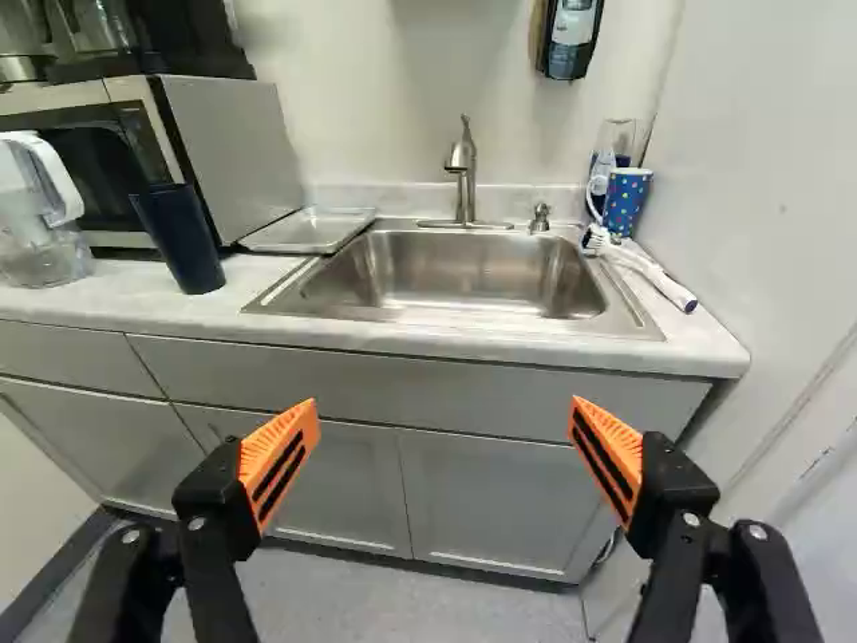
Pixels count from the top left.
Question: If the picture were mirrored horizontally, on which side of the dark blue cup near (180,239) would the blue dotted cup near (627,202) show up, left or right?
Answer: left

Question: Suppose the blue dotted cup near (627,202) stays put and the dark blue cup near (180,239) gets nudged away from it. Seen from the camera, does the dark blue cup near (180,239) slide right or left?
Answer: left

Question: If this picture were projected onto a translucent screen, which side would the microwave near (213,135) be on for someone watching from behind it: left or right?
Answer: right

